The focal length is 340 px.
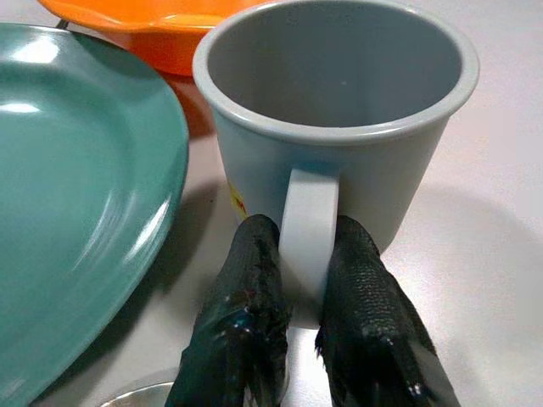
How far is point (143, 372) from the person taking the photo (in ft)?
0.404

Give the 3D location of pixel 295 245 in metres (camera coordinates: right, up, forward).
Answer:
(0.005, -0.010, 0.074)

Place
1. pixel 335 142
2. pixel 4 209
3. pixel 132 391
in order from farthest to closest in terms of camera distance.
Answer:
pixel 4 209 → pixel 132 391 → pixel 335 142

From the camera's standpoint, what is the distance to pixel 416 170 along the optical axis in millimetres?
101

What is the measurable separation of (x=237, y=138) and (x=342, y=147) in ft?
0.096

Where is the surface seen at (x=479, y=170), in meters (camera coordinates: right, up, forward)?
(0.114, 0.017, 0.187)

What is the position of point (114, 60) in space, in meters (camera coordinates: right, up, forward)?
(-0.091, 0.080, 0.194)

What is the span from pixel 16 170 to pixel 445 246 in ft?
0.722

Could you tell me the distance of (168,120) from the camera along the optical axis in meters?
0.161

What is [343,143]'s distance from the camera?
0.078 metres

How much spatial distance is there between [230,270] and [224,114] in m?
0.042

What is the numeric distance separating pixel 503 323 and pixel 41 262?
19.5cm

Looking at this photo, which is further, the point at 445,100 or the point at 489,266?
the point at 489,266

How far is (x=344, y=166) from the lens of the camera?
0.282 feet

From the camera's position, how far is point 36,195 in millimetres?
169

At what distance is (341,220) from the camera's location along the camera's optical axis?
8.3 centimetres

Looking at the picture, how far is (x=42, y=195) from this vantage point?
169 millimetres

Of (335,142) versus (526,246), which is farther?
(526,246)

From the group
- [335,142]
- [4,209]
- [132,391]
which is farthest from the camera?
[4,209]

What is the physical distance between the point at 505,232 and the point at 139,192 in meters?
0.172

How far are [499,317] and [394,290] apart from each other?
10.9 centimetres

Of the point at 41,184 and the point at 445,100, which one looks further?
the point at 41,184

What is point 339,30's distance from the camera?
0.132m
